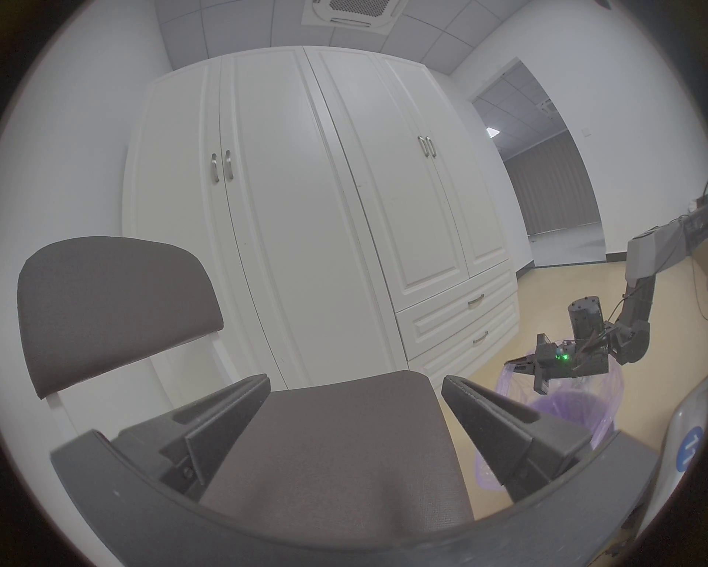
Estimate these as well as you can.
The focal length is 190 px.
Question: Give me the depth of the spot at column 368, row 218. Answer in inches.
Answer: Approximately 23.8 inches.

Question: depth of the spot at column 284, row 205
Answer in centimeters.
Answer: I'd say 52.3 centimeters.

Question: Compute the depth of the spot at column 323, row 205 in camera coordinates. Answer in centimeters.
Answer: It's roughly 56.0 centimeters from the lens.

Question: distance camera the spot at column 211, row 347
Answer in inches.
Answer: The depth is 13.7 inches.

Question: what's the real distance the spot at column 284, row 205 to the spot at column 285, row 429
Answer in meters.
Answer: The distance is about 0.546 meters.

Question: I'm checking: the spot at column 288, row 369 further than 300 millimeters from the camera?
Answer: Yes.

